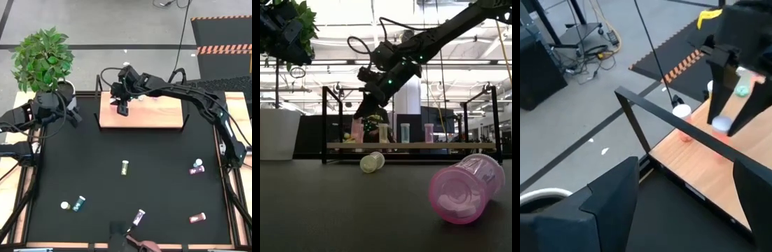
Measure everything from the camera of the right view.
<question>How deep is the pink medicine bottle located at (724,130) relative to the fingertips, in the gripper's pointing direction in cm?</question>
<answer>~15.9 centimeters</answer>
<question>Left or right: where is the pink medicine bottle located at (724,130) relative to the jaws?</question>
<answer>right</answer>
